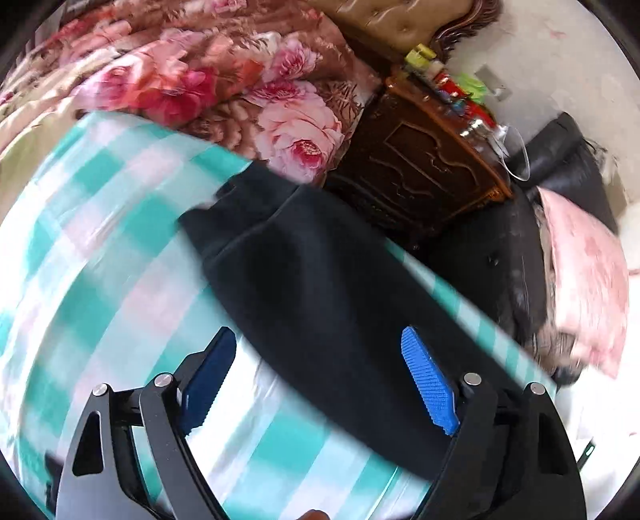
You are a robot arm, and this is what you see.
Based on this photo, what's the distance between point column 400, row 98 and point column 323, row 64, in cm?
24.0 centimeters
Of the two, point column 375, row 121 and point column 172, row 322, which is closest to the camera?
point column 172, row 322
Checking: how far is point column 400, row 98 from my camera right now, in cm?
57.5 centimeters
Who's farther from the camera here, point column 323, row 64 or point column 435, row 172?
point column 435, row 172
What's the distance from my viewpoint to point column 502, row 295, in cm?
54.2 centimeters
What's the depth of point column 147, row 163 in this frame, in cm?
19.8 centimeters
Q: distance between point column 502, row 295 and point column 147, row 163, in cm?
78.6 centimeters
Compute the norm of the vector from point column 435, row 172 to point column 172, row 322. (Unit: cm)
84.5 centimeters
